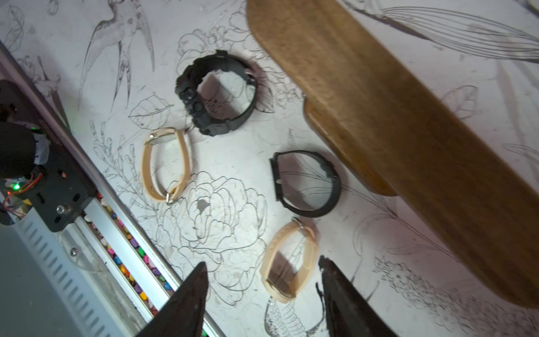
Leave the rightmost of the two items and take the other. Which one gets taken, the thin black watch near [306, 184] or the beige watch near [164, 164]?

the beige watch

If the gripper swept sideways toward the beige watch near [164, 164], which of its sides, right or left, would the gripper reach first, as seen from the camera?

right

